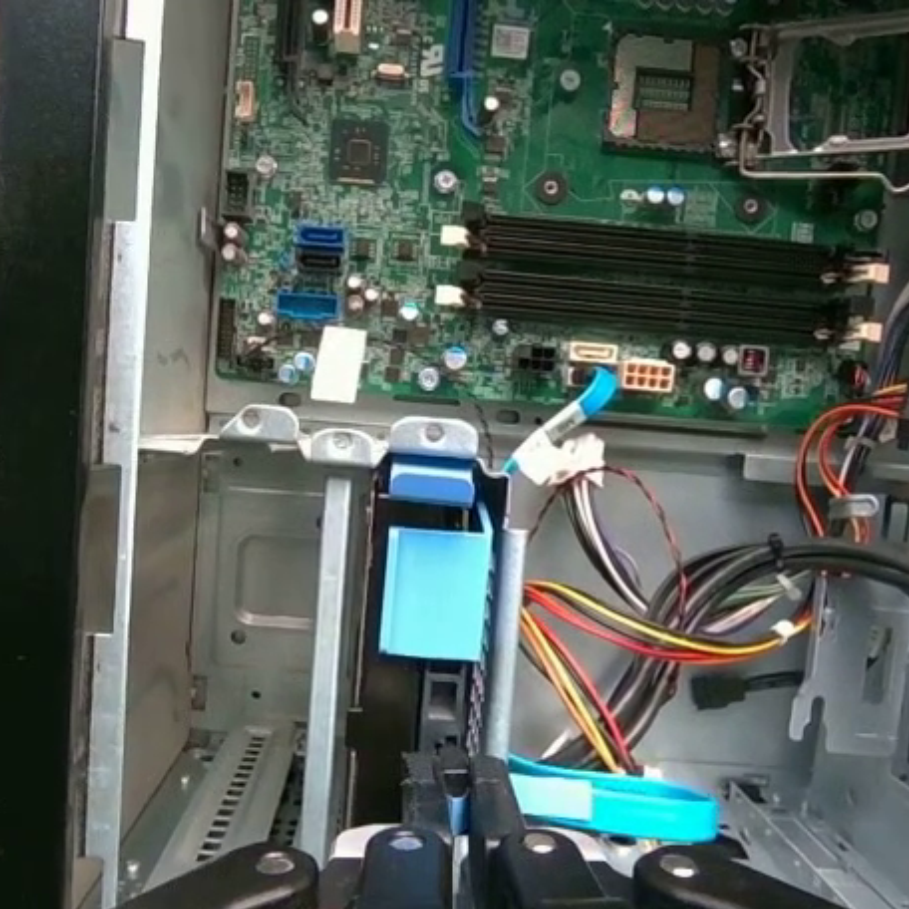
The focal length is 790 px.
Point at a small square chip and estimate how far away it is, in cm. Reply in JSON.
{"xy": [357, 140], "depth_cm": 28.8}
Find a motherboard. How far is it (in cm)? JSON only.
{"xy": [495, 188], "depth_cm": 29.0}
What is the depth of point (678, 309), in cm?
28.9
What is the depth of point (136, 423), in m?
0.15
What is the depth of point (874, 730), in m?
0.26
